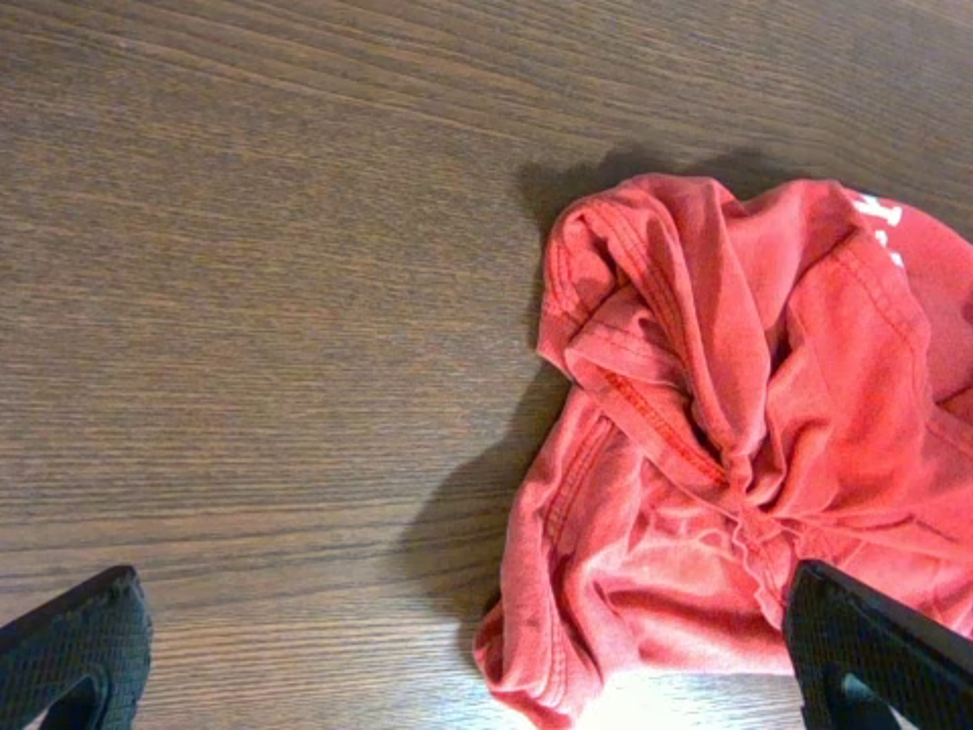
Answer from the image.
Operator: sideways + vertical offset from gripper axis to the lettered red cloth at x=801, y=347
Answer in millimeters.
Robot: 128 to the right and 32 down
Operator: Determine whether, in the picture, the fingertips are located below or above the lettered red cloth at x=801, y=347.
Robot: below
